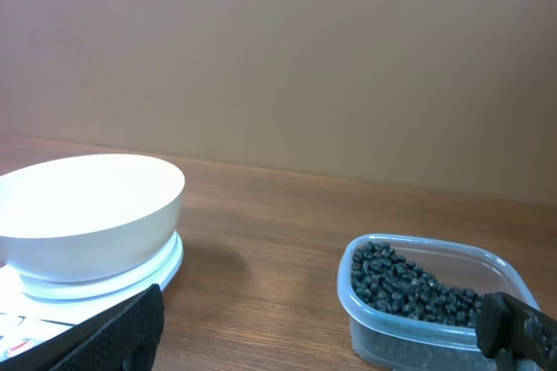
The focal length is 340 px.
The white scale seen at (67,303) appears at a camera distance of 28.3 cm.
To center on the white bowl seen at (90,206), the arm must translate left.
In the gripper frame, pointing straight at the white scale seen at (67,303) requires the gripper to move down.
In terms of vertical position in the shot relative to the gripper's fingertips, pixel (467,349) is further down.
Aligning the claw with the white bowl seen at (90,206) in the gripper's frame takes 26.4 cm to the left and 10.3 cm down.
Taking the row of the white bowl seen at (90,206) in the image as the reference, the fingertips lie below it.
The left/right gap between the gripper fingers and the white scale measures 22.2 cm to the left.
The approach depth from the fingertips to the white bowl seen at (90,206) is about 25.1 cm.
